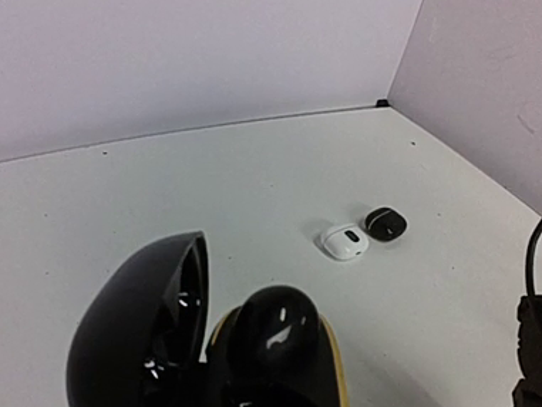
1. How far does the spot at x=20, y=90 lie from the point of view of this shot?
0.527 meters
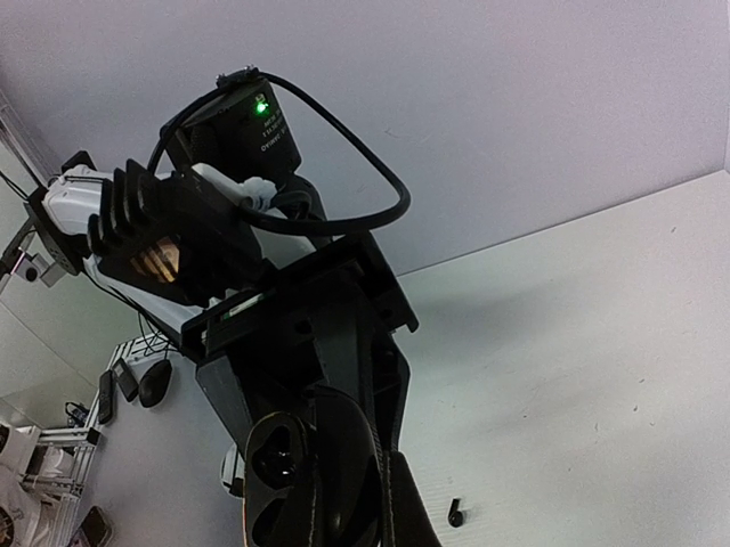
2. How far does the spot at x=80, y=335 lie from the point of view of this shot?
1.294 meters
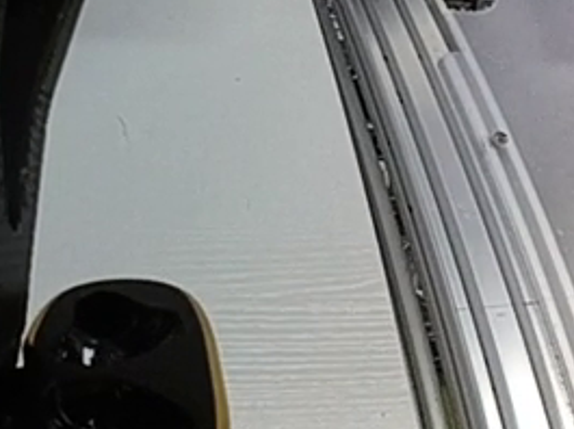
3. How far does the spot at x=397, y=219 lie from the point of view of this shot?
0.458 meters
